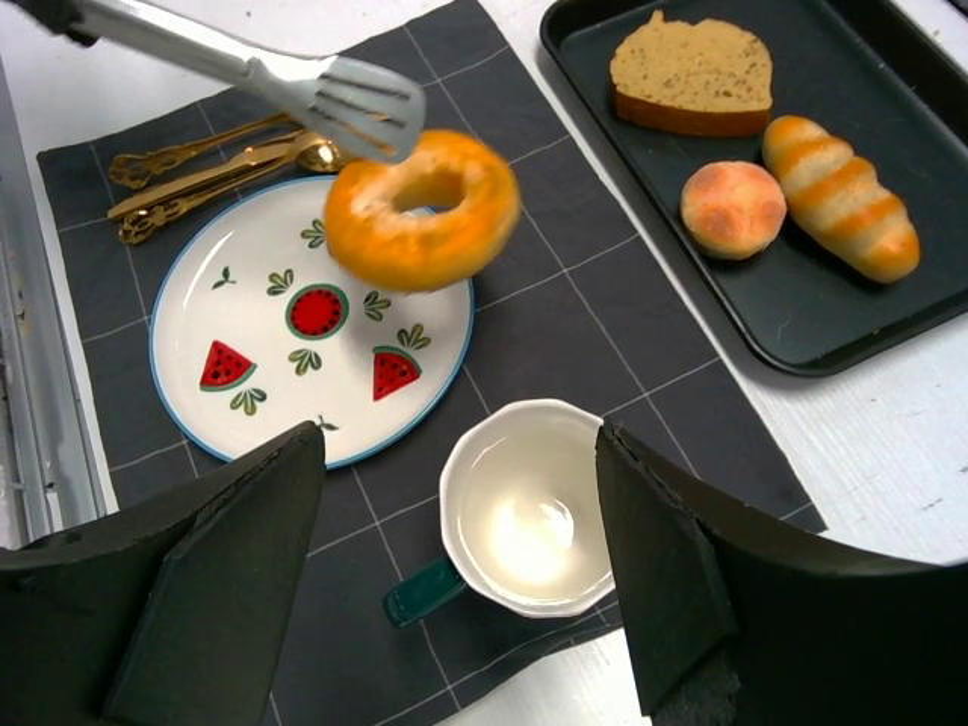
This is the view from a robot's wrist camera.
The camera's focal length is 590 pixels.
How far should I advance the hand so its fingertips are level with the bread slice?
Close to 347 mm.
Which direction and how far sideways to align the fingertips with the white-lined cup?
Approximately 31 mm to the right.
what's the side-to-side gap from the fingers to the bread slice
Approximately 151 mm to the right.
What distance separates the striped roll from the camera?
Close to 353 mm.
How much lateral travel brings the tool tip in line with the striped roll?
About 220 mm to the right, I think.
Robot, is the round bun under 170 mm from your finger tips?
Nope.
